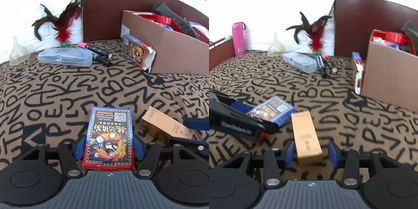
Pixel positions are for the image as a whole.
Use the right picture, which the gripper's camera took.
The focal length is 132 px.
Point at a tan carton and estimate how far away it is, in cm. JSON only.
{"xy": [307, 135], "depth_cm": 16.9}
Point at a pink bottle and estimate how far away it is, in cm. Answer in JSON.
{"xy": [238, 39], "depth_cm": 55.0}
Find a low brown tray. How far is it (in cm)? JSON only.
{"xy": [215, 53], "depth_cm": 49.1}
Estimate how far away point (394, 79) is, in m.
0.207
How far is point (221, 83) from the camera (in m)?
0.359
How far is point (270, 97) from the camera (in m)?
0.282
